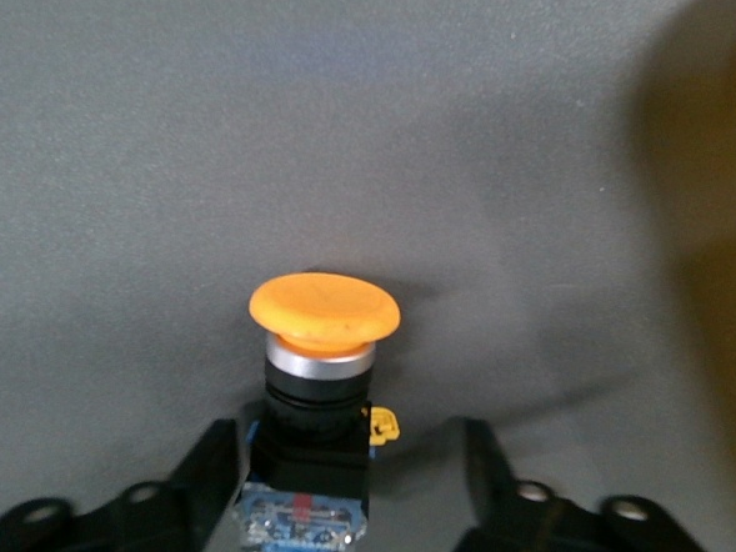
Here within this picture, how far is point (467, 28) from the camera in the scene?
129 millimetres

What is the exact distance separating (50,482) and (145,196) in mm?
105

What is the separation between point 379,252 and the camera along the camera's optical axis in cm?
14.4

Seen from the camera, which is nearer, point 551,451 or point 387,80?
point 387,80

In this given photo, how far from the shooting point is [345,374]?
126 millimetres

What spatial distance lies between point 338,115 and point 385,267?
4.6 centimetres

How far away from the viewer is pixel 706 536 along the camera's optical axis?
0.550 ft

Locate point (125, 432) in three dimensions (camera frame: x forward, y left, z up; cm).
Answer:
(15.9, 8.0, -5.2)

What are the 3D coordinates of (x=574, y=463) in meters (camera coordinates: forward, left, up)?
(0.161, -0.069, -0.063)

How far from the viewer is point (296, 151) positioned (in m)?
0.14

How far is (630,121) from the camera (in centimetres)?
13.3

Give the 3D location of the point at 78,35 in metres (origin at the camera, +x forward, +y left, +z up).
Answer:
(0.130, 0.078, 0.065)

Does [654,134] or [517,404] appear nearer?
[654,134]

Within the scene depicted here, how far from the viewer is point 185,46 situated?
0.427 ft

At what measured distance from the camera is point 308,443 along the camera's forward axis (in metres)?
0.13

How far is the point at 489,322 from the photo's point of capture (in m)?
0.15

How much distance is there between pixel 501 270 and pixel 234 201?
0.08 metres

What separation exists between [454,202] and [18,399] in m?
0.15

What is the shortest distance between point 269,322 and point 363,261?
36 millimetres

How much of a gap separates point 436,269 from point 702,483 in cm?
12.0

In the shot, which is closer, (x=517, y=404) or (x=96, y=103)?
(x=96, y=103)
